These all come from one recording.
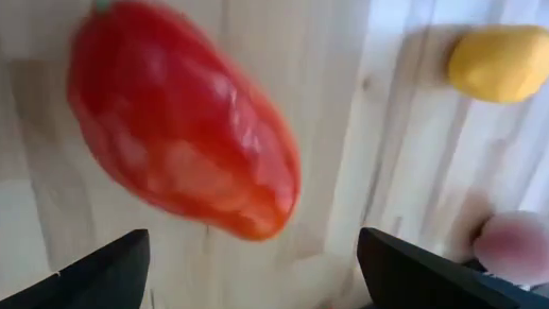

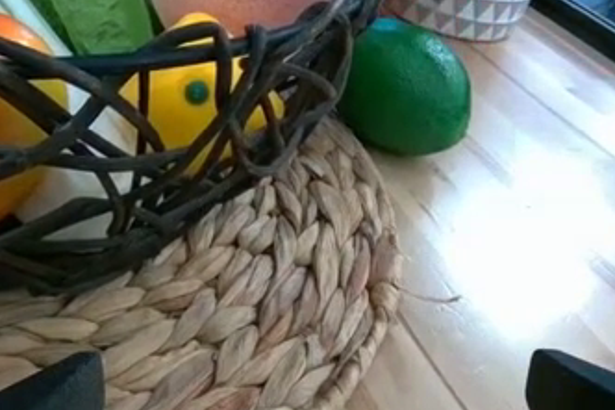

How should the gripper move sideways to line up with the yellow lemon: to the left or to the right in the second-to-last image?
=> Right.
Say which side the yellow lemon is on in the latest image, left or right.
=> Left.
